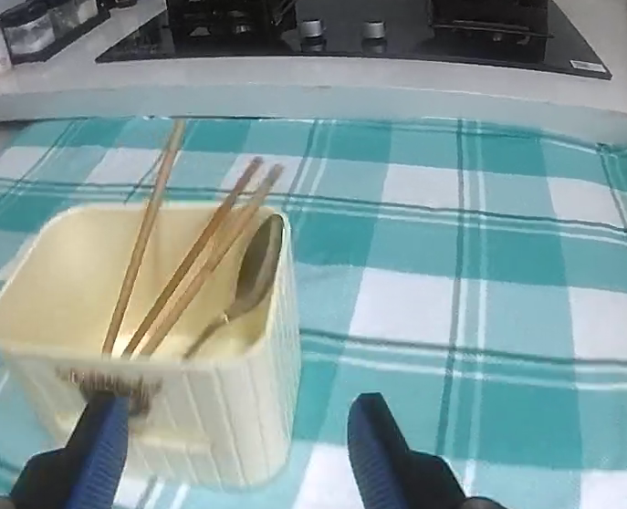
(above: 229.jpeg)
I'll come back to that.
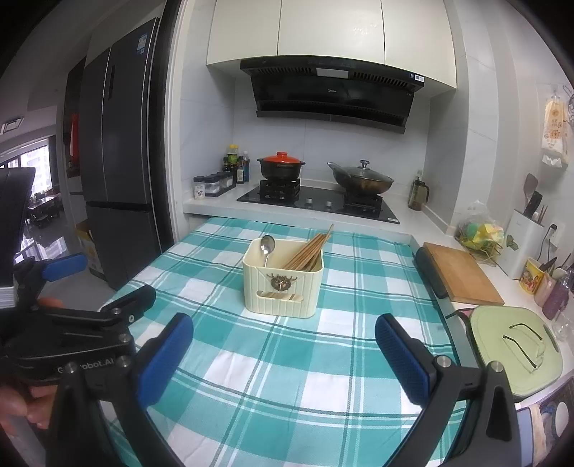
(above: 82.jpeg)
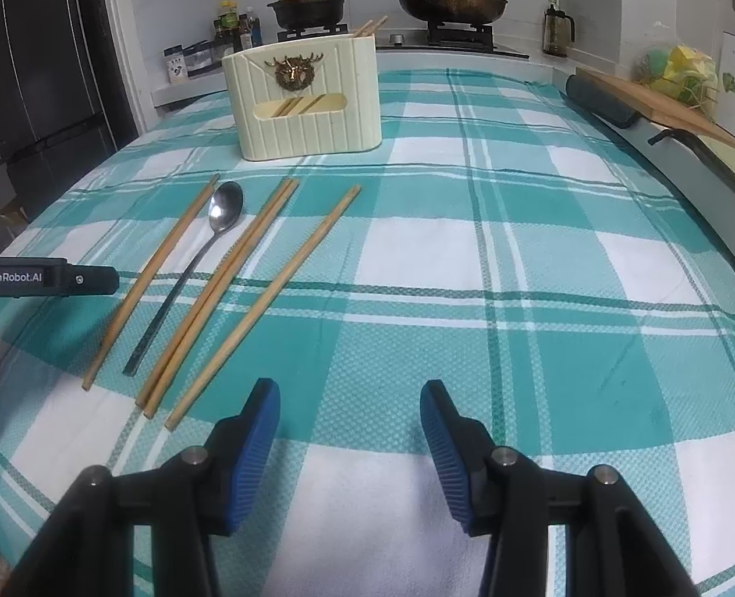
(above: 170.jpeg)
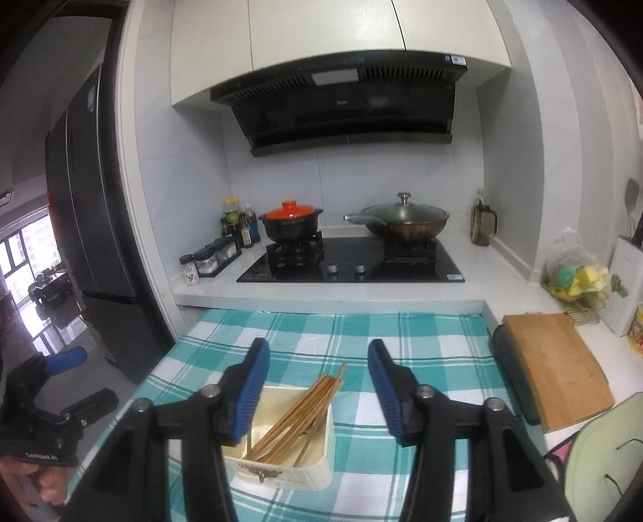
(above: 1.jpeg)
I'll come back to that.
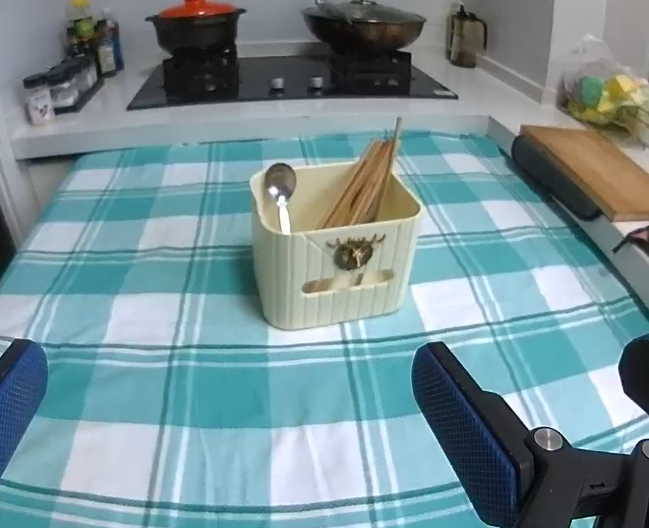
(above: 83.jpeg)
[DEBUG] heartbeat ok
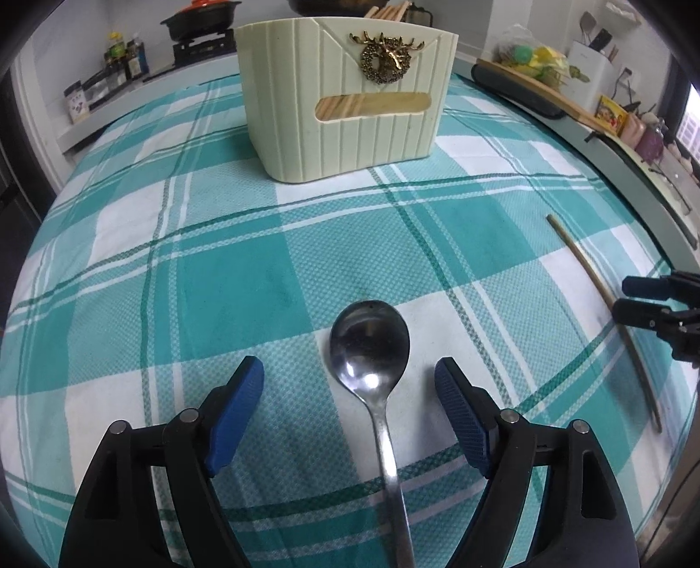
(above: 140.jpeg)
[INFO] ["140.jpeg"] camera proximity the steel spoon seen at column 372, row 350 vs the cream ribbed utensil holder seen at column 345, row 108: The steel spoon.
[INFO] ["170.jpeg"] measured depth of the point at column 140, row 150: 477 millimeters.
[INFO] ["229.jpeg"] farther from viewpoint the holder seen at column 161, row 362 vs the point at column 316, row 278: The point at column 316, row 278.
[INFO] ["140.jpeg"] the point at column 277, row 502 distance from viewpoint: 82 millimeters.
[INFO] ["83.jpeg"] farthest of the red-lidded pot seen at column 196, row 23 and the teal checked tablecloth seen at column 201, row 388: The red-lidded pot.
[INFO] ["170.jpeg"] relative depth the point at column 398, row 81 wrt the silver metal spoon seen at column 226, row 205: 365 millimeters.
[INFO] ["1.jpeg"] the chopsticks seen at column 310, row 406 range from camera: 305 millimeters.
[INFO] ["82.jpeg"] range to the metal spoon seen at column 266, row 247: 518 millimeters.
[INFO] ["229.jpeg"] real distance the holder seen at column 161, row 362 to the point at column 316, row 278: 232 millimeters.
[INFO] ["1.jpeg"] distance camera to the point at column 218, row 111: 965 millimeters.
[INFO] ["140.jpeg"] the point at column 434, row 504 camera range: 83 millimeters.
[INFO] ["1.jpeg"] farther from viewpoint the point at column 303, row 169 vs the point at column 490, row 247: The point at column 303, row 169.
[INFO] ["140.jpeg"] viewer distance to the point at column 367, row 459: 96 millimeters.
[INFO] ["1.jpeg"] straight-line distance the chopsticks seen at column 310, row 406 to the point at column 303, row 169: 1019 millimeters.
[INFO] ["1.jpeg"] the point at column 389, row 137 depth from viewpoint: 858 millimeters.
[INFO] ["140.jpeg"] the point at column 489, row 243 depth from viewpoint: 168 millimeters.
